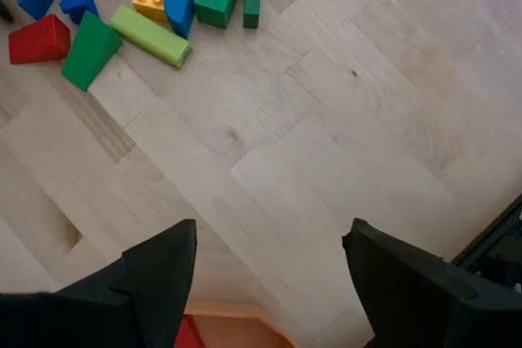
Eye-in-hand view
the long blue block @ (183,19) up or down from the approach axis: up
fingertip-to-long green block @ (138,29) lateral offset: left by 108 millimetres
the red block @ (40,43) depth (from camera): 283 millimetres
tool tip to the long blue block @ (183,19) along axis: 213 millimetres
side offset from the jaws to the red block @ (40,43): left by 198 millimetres
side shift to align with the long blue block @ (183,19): left by 66 millimetres
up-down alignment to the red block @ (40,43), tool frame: up by 70 millimetres
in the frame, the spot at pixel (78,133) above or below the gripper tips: above
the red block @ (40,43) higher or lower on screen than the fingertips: higher
